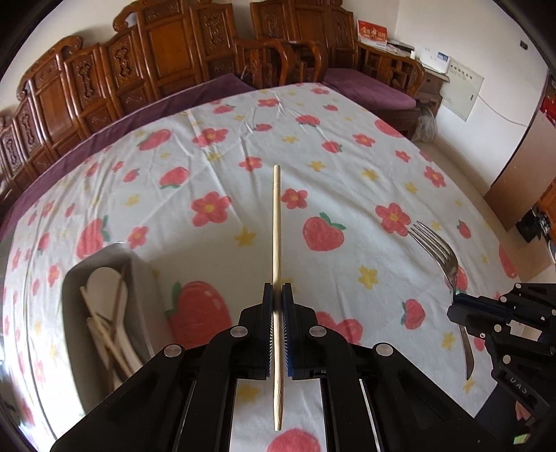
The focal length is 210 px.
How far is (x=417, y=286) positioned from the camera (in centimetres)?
20.9

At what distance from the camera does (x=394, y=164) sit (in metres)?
0.320

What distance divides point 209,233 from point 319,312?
154 millimetres

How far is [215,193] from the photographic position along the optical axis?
28.0cm

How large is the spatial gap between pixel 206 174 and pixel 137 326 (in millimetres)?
232

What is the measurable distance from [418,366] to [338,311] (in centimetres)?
11.7

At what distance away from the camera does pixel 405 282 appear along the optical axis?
0.212 metres

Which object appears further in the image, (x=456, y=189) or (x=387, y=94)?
(x=387, y=94)

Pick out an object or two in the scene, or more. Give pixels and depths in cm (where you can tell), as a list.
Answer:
- chopstick (276, 243)
- pale spoon (104, 285): 18.1 cm
- cloth (348, 174): 30.1 cm
- bin (139, 296): 15.3 cm

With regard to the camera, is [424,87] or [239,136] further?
[424,87]

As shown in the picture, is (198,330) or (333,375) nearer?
(333,375)

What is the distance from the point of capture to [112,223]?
25.7cm

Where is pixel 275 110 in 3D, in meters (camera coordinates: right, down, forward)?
(-0.006, -0.277, 0.412)

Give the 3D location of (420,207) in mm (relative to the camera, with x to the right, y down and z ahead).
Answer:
(218, -44, 271)

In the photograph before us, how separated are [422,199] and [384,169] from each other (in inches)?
3.21

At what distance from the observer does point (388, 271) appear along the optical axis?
0.220m

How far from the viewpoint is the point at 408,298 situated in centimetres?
20.2

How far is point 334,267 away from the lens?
0.737 feet
